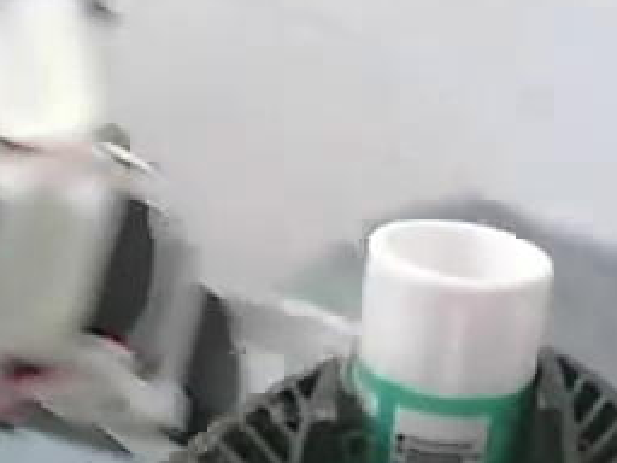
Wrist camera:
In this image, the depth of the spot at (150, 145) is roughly 131.0 centimetres.
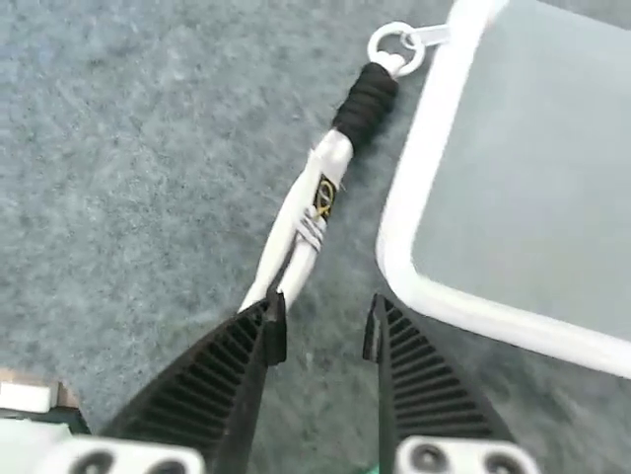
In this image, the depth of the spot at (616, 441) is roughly 18.5 centimetres.
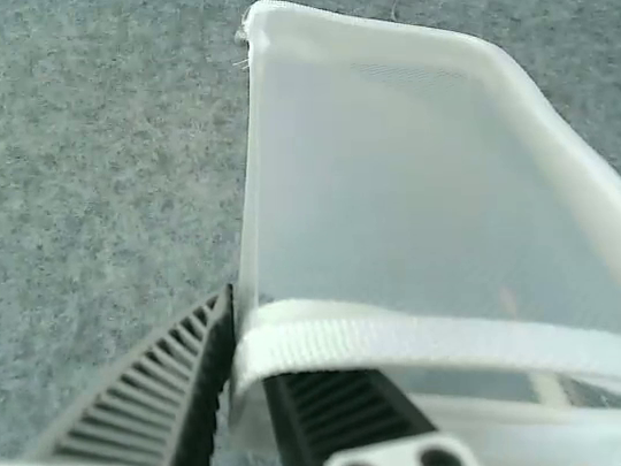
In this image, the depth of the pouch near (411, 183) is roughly 23.1 centimetres.
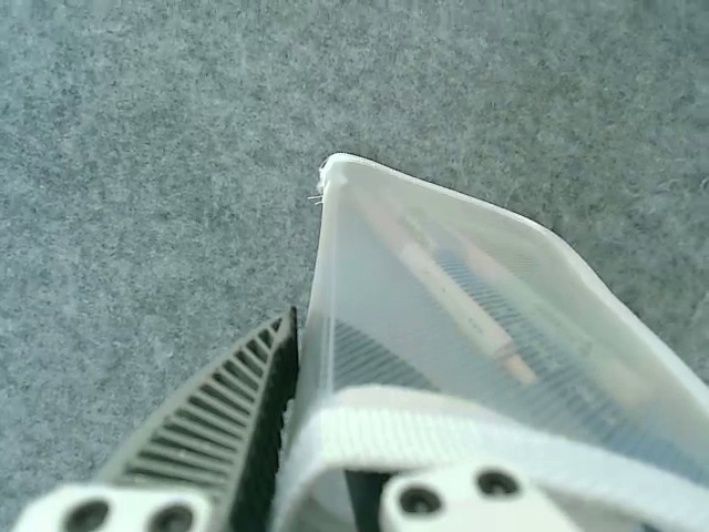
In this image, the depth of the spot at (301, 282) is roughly 25.5 centimetres.
